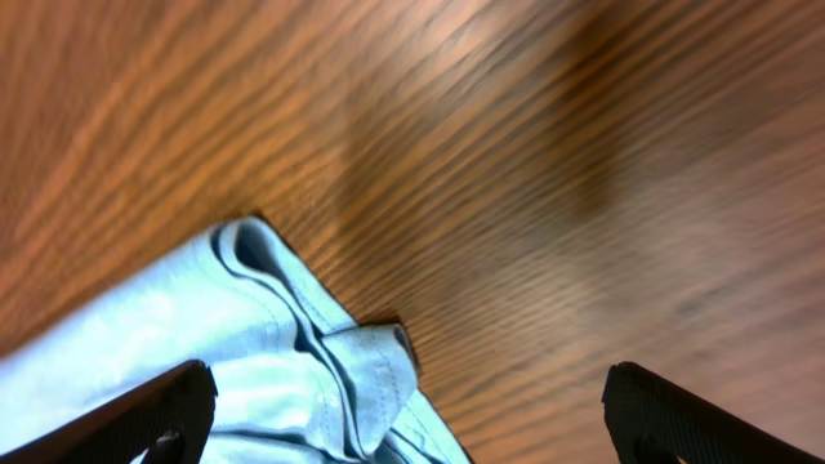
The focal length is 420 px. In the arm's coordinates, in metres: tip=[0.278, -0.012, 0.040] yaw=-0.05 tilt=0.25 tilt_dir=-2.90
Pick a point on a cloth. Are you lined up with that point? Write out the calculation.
Cloth: at (227, 307)
Going straight down, the gripper lands at: (446, 261)
Error right in the image: about -0.088 m
Error up in the image: about -0.033 m
Image right, in the arm's axes = (cos(yaw), sin(yaw)) = (cos(-0.05), sin(-0.05)) = (0.999, -0.050)
Image up, in the arm's axes = (-sin(yaw), cos(yaw)) = (0.050, 0.999)
Move = error right * image right + error up * image up = -0.088 * (0.999, -0.050) + (-0.033) * (0.050, 0.999) = (-0.090, -0.029) m
Goal = tip + move = (0.278, -0.012) + (-0.090, -0.029) = (0.188, -0.041) m
Distance to move = sqrt((-0.090)^2 + (-0.029)^2) = 0.095 m
Lined up (within 0.02 m)? 0.095 >= 0.02, so no
